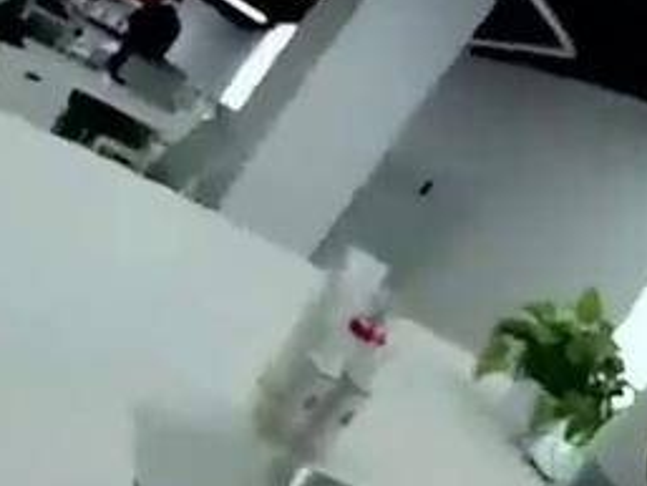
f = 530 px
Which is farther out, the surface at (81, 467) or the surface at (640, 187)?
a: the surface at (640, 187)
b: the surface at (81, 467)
a
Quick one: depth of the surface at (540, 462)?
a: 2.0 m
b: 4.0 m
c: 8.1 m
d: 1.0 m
d
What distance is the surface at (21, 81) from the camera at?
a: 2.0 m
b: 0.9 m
a
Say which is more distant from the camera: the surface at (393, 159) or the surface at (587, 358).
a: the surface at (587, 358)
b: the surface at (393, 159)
b
